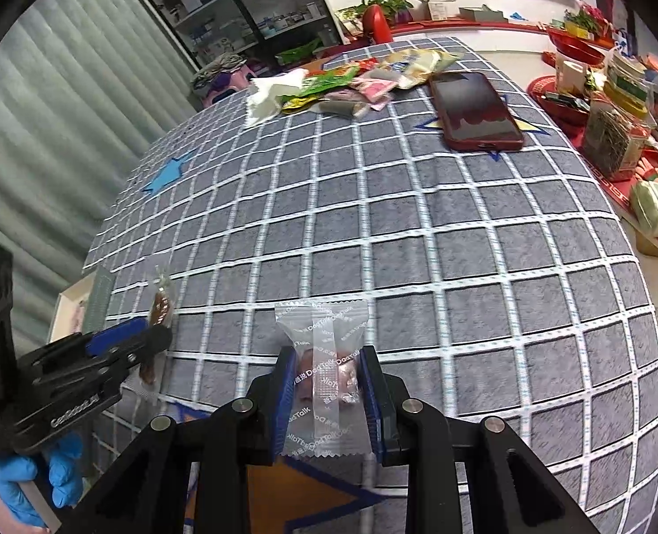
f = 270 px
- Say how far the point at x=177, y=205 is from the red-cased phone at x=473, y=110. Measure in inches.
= 13.9
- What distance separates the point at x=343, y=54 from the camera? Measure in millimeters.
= 399
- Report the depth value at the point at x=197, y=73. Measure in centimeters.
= 109.7
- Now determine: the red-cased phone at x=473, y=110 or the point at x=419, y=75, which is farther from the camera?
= point at x=419, y=75
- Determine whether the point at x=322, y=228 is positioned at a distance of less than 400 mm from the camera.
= yes
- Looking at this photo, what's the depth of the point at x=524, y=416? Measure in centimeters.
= 9.5
